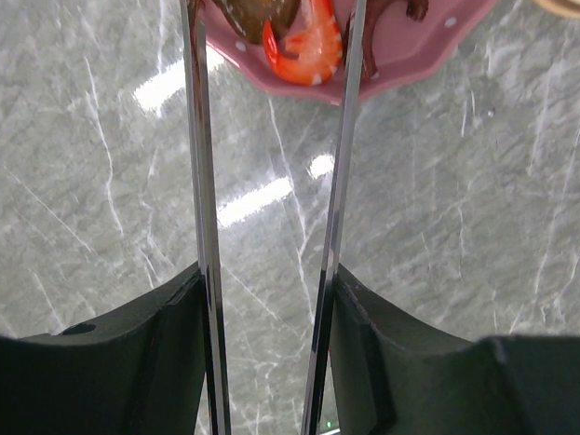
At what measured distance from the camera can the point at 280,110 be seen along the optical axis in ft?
0.824

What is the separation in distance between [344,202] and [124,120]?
165 millimetres

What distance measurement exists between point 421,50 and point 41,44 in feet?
0.791

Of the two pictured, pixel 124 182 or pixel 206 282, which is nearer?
pixel 206 282

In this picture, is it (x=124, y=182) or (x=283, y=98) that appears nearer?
(x=283, y=98)

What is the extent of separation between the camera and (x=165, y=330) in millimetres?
82

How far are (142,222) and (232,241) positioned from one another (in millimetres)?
73

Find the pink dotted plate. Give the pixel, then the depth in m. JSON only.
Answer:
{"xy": [417, 55], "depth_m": 0.222}

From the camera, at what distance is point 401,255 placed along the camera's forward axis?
0.303 metres

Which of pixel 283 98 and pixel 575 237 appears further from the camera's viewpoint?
pixel 575 237

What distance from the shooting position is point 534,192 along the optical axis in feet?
0.912

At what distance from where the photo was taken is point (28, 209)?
28.3 centimetres

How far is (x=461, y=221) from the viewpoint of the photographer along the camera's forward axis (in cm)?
28.9

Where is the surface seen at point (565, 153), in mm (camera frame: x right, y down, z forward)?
(200, -47, 265)

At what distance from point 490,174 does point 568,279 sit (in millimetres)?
132

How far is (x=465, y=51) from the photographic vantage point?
235 millimetres

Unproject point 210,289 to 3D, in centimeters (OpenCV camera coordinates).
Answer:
(-2.8, 2.5, 12.7)

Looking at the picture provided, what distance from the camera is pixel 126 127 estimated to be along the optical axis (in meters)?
0.256
